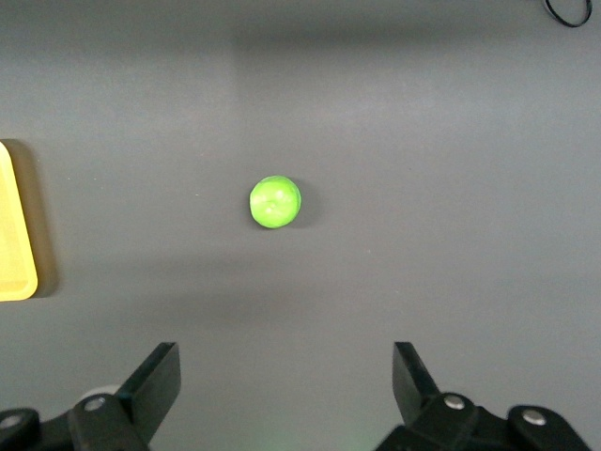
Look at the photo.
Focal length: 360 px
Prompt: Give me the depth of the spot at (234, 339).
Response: 626 mm

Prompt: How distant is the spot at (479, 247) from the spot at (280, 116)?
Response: 381 mm

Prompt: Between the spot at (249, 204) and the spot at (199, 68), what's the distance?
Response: 217 mm

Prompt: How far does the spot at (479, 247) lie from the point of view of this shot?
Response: 589 mm

